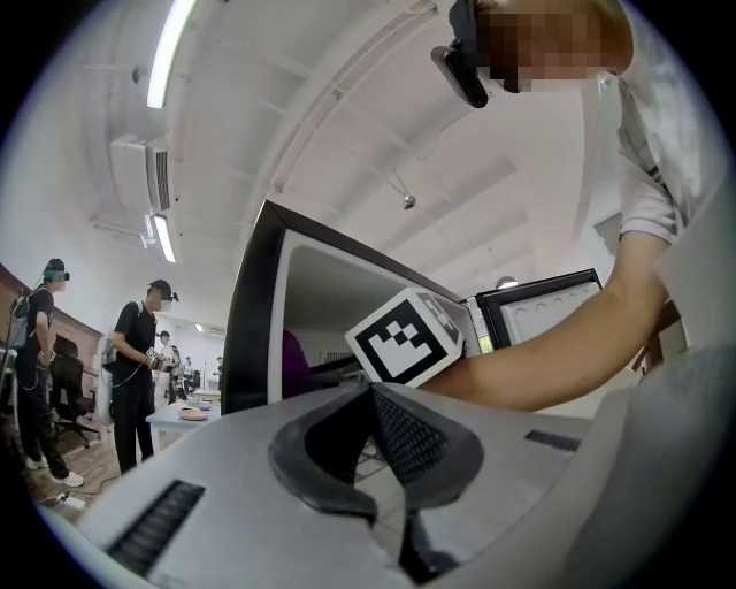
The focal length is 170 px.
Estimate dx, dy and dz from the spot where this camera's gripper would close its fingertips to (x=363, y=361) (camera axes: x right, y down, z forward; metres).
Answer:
(-0.012, -0.001, 0.016)

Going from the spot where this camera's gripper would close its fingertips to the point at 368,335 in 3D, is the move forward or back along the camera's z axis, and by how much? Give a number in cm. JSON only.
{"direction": "forward", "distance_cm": 2.0}

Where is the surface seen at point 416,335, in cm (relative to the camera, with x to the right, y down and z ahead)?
(3.4, 3.0, 12.0)

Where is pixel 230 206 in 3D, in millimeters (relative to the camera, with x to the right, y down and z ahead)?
(-2291, -1445, 2248)

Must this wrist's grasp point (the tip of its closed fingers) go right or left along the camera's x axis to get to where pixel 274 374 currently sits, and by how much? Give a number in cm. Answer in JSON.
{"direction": "left", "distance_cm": 5.7}

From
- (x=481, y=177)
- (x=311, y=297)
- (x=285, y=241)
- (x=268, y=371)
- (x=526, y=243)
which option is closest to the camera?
(x=268, y=371)

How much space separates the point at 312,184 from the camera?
92.53 inches

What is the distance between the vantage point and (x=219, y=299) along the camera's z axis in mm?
3355

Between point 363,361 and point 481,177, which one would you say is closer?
point 363,361

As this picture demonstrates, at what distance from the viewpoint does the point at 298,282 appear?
0.165 meters

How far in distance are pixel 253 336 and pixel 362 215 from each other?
3207mm

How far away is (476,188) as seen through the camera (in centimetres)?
246.3

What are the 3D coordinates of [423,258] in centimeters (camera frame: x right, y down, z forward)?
(131.1, -84.4, 399.7)

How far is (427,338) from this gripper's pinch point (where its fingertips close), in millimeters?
40

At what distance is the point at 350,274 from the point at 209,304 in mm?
4782

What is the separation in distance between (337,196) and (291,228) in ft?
9.682

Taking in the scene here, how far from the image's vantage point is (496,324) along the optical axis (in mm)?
308

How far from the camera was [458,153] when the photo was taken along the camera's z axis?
6.588 ft

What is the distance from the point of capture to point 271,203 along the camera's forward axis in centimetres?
11.7

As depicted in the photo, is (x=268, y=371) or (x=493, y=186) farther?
(x=493, y=186)

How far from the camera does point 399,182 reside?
239.5cm

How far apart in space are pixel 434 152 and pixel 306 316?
9.593ft

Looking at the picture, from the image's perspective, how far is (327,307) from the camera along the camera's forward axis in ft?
0.760

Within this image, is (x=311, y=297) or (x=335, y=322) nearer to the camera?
(x=311, y=297)

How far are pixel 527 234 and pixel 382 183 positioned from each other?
3.605 metres

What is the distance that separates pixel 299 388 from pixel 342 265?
144 mm

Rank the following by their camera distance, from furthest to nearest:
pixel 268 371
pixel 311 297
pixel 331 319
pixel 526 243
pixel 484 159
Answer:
pixel 526 243
pixel 484 159
pixel 331 319
pixel 311 297
pixel 268 371
